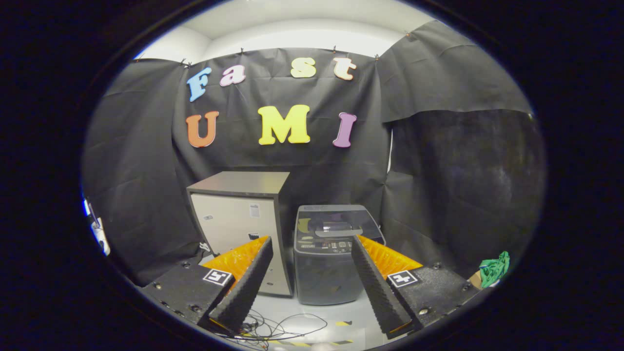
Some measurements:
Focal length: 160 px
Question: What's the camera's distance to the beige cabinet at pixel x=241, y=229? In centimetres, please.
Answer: Approximately 48.2 centimetres.

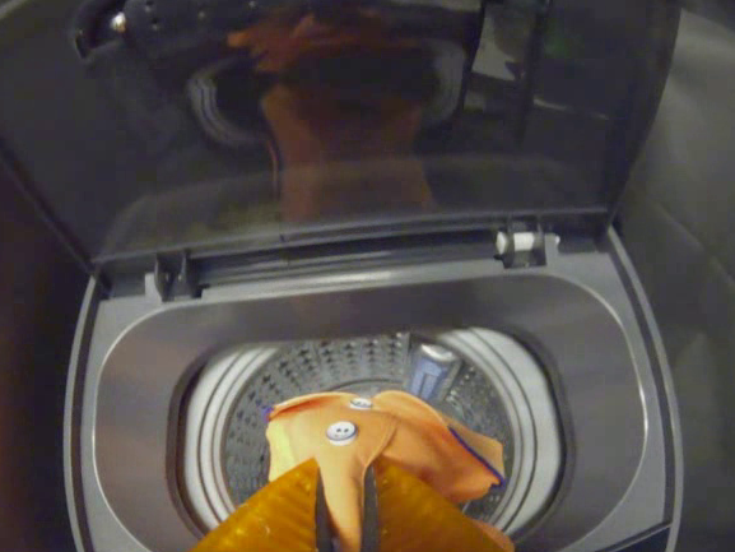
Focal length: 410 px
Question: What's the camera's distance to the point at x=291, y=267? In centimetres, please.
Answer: Approximately 24.7 centimetres.

